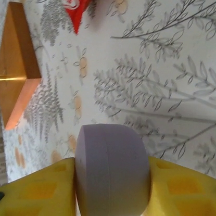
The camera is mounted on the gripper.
Which one, up or down in the camera frame, makes the tool point straight at the lilac pebble-shaped plastic case seen at x=111, y=156?
=> Up.
What distance separates the lilac pebble-shaped plastic case seen at x=111, y=156 from the camera?
=> Approximately 7.7 centimetres.
